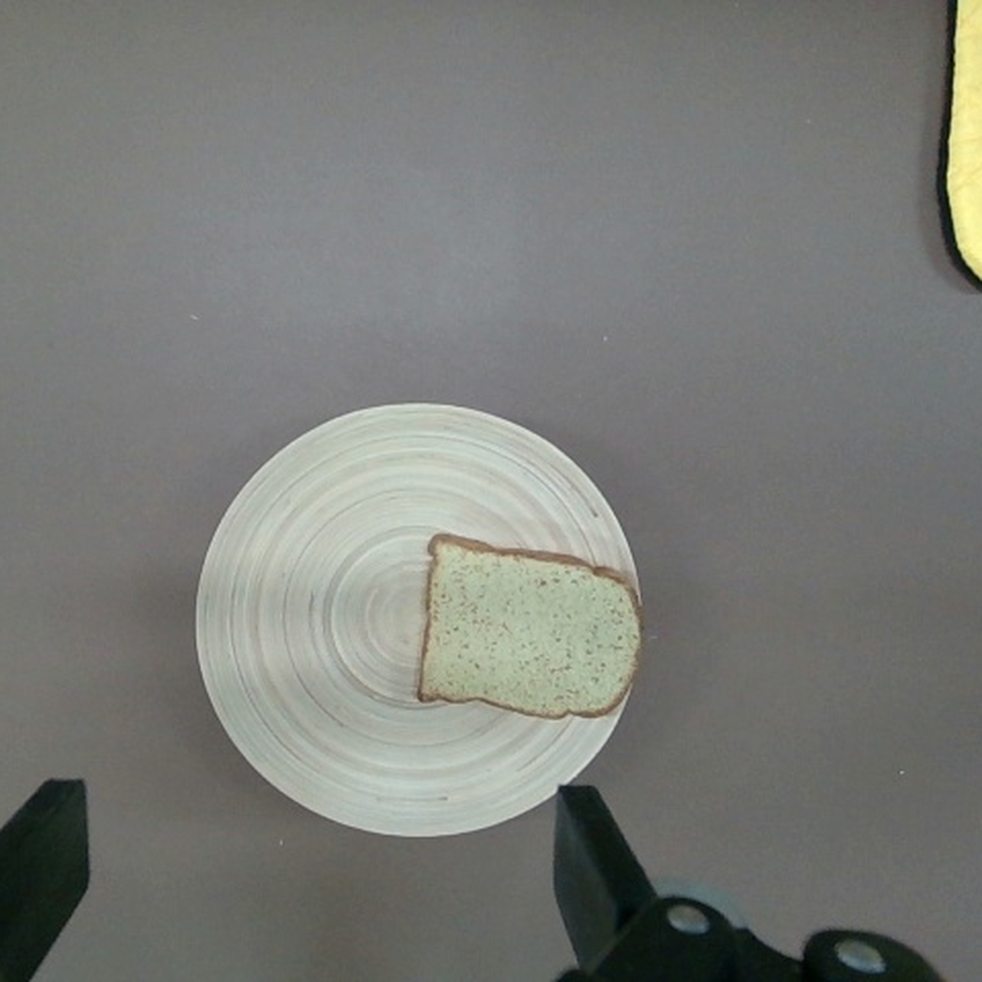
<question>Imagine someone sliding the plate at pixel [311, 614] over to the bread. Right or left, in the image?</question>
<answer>right</answer>
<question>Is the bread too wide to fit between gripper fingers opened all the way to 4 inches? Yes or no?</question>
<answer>yes</answer>
